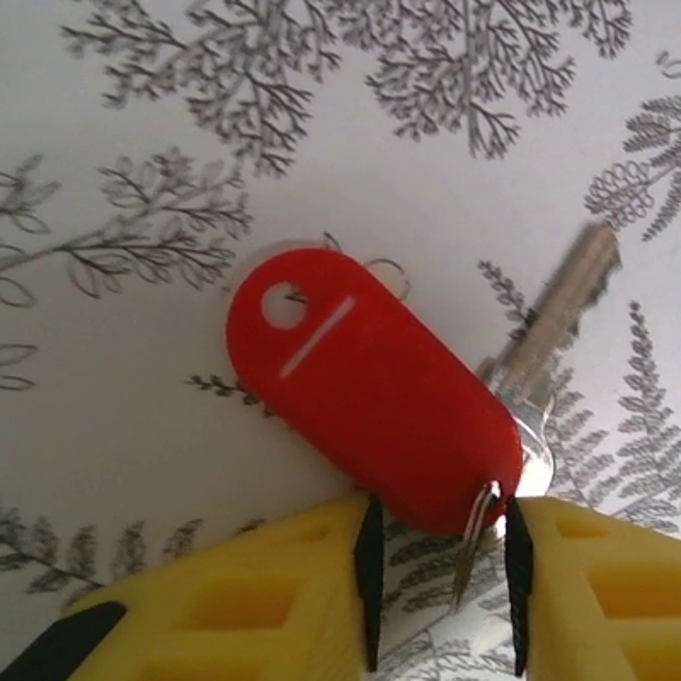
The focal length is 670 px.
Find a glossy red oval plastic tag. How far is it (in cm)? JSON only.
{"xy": [368, 385], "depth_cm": 8.9}
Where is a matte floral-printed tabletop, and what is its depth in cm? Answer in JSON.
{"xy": [87, 79], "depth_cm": 7.9}
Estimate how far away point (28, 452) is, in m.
0.079
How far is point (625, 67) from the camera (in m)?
0.106
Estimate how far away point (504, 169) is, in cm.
10.0
